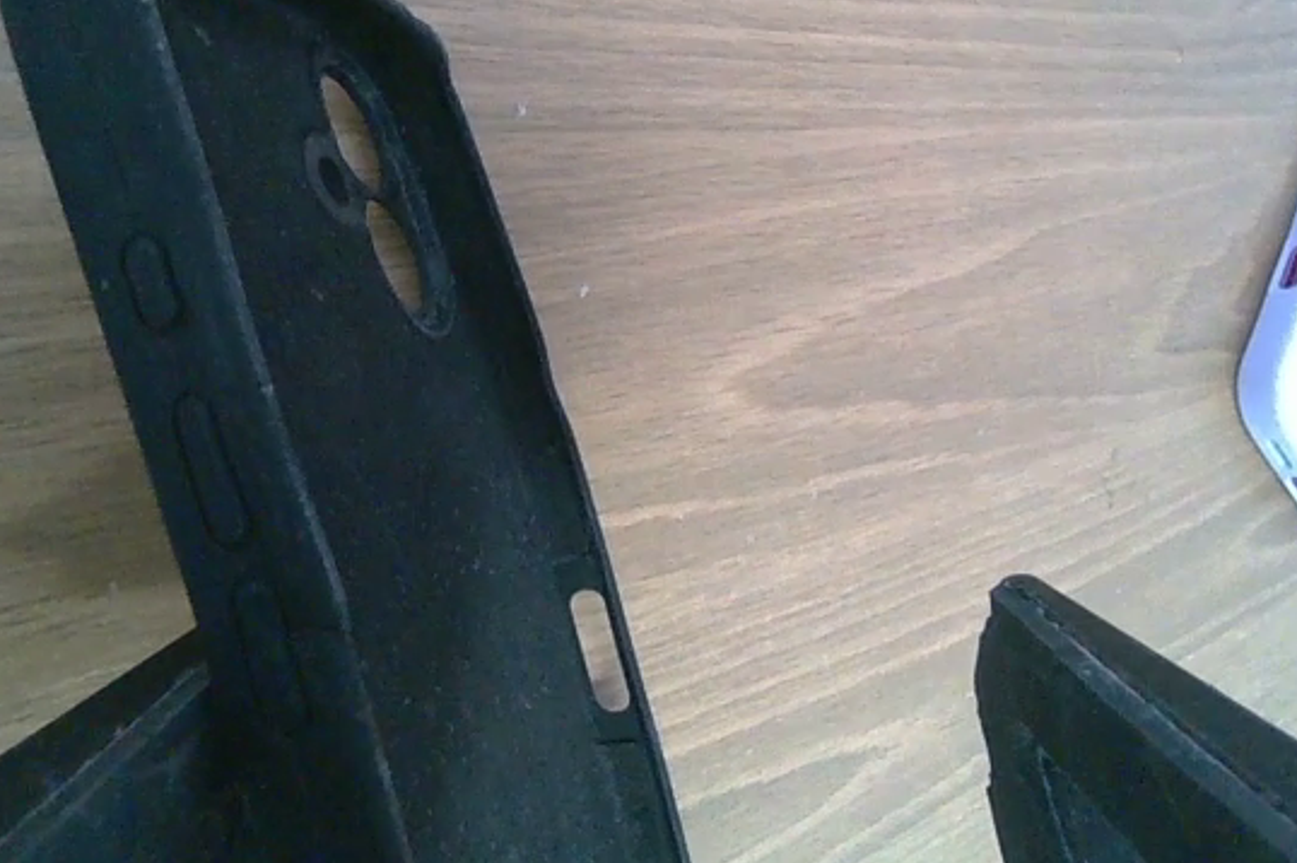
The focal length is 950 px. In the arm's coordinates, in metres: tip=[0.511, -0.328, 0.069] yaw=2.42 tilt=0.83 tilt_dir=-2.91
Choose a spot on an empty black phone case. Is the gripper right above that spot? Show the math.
Empty black phone case: pixel (355, 439)
Going straight down, the gripper lands at: (528, 615)
Offset right in the picture ≈ -0.028 m
Offset up in the picture ≈ 0.020 m
Picture right, in the arm's axes = (cos(yaw), sin(yaw)) = (cos(2.42), sin(2.42)) = (-0.751, 0.661)
Picture up, in the arm's axes = (-sin(yaw), cos(yaw)) = (-0.661, -0.751)
Move = offset right * picture right + offset up * picture up = -0.028 * (-0.751, 0.661) + 0.020 * (-0.661, -0.751) = (0.008, -0.034) m
Goal = tip + move = (0.511, -0.328) + (0.008, -0.034) = (0.519, -0.362) m
Length of the move = sqrt(0.008^2 + (-0.034)^2) = 0.035 m
Lined up (within 0.02 m)? 0.035 >= 0.02, so no
